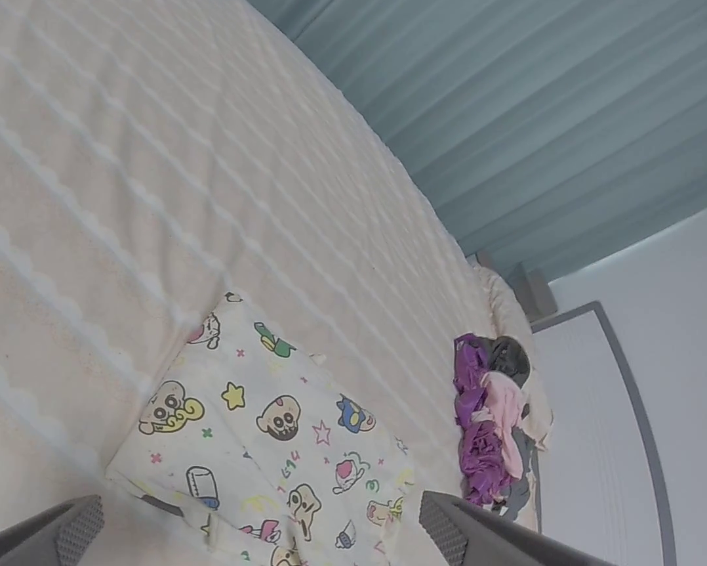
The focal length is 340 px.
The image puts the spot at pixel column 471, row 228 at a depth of 174 centimeters.
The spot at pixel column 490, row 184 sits 160 centimeters from the camera.
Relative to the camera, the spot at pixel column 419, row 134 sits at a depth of 152 centimeters.
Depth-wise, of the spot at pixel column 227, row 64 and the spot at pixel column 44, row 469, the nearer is the spot at pixel column 44, row 469.
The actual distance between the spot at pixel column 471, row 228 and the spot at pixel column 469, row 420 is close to 123 centimeters.
